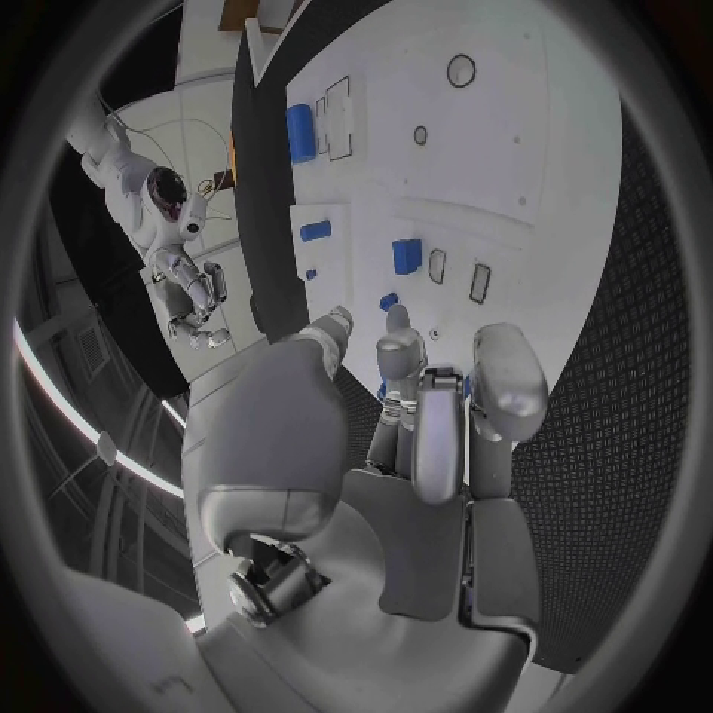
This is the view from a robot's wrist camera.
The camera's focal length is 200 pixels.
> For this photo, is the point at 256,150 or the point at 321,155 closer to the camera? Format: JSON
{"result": "point at 321,155"}
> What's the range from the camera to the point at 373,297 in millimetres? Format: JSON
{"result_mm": 223}
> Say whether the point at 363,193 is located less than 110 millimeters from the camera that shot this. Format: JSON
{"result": false}
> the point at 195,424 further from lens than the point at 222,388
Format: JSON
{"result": false}
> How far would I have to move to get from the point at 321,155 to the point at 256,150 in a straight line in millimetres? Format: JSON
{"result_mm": 375}
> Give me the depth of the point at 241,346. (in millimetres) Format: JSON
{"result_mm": 1757}
